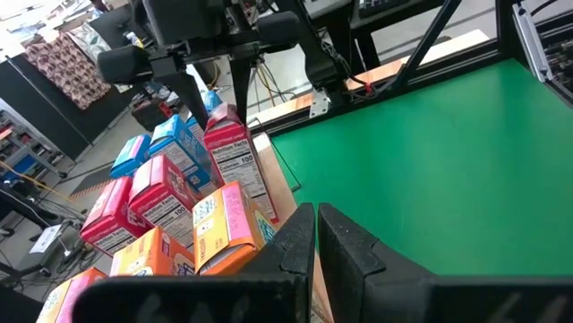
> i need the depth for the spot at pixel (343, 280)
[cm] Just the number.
7.1
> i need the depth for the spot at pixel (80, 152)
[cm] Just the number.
500.4
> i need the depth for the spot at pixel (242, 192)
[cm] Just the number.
21.0
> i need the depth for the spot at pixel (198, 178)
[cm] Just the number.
39.7
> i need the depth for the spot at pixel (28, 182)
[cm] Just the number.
353.2
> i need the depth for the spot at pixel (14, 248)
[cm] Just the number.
322.4
